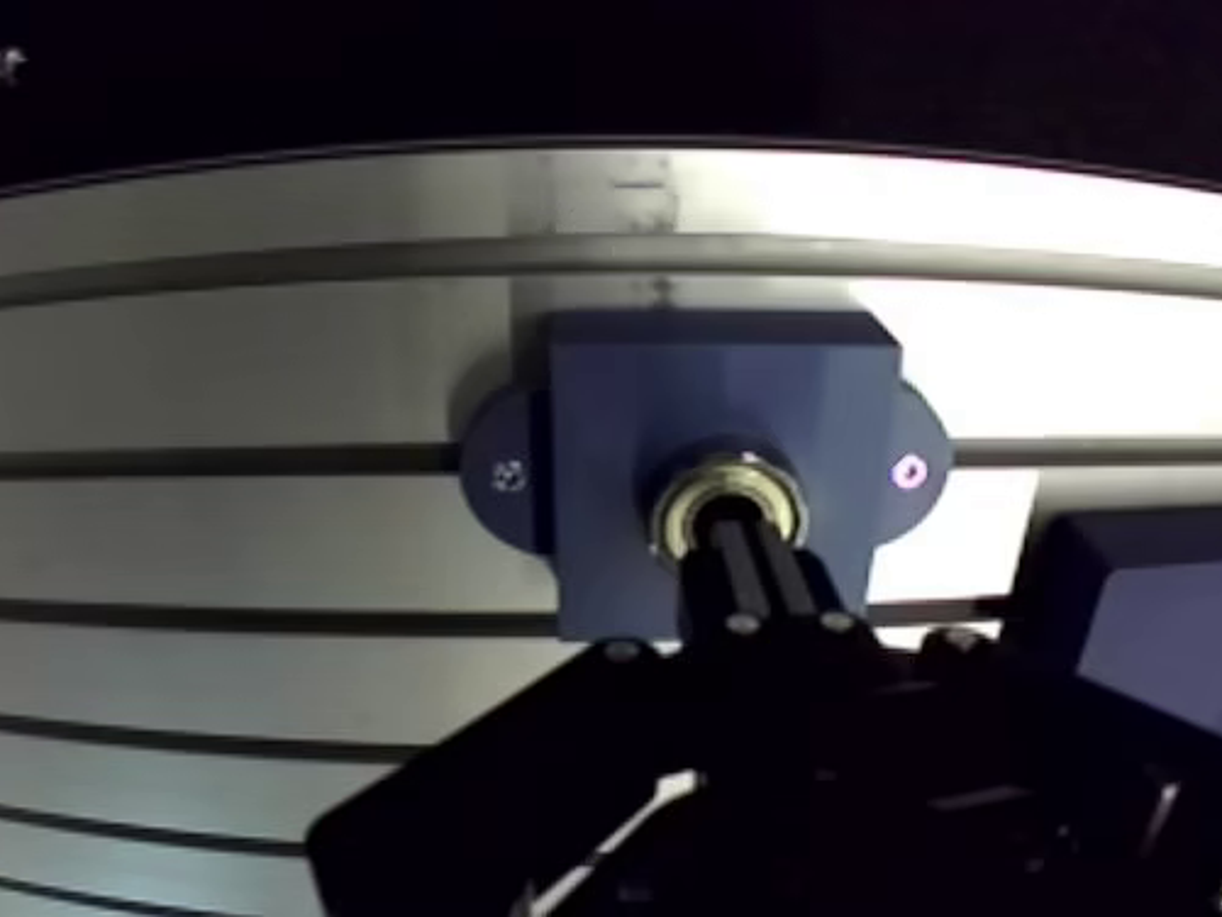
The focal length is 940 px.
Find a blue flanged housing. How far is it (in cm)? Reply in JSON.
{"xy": [711, 379], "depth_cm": 19.3}
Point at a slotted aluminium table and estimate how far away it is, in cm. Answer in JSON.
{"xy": [162, 367], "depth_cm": 21.5}
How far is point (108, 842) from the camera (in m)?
0.299
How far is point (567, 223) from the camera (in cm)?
20.1
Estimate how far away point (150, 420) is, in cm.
22.2
